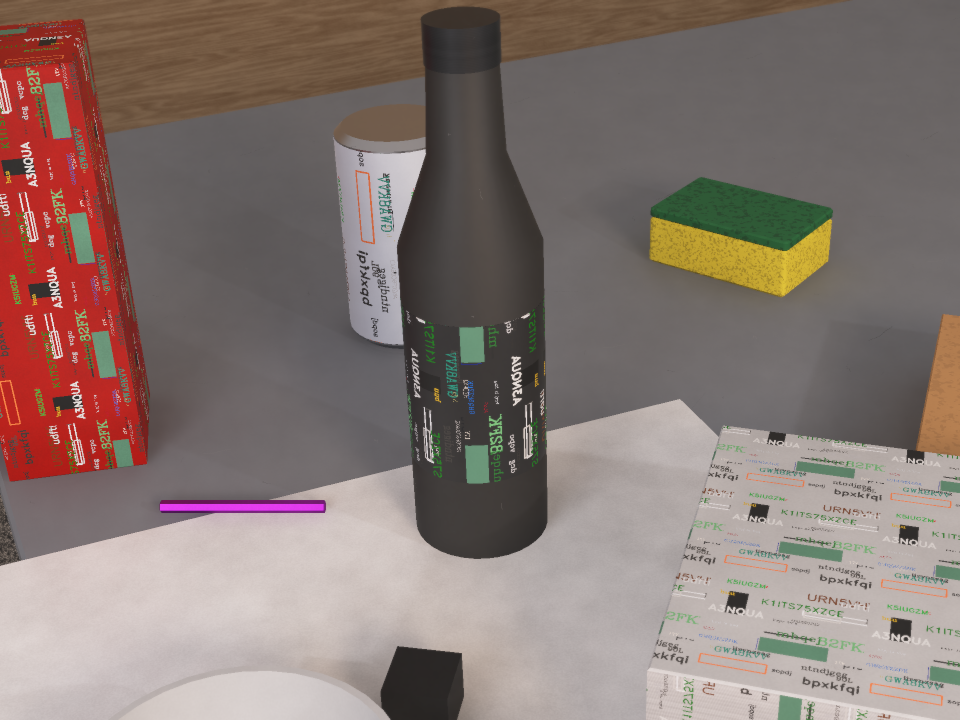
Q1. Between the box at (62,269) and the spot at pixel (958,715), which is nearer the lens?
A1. The spot at pixel (958,715).

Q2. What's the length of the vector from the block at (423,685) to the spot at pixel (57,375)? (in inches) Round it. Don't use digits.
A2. Ten inches.

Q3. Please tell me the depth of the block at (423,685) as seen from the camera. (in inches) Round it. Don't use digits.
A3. Twenty inches.

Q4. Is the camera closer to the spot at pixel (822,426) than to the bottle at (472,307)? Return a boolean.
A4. False

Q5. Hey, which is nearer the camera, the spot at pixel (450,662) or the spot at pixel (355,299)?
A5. The spot at pixel (450,662).

